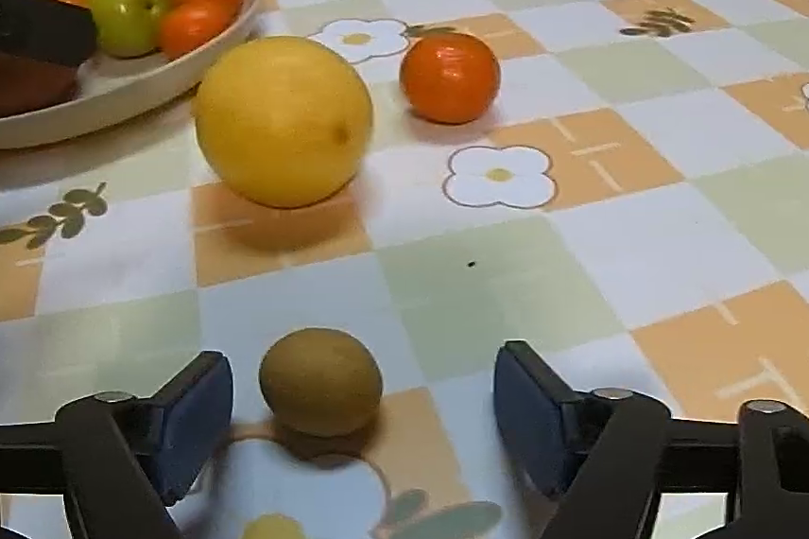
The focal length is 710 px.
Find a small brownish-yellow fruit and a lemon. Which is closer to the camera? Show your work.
Small brownish-yellow fruit: pixel (318, 382), depth ≈ 13.6 cm
Lemon: pixel (283, 121), depth ≈ 20.8 cm
Comparison: 13.6 < 20.8
Closer: small brownish-yellow fruit
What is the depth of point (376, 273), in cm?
20.7
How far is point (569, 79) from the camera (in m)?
0.291
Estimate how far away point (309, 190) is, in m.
0.220
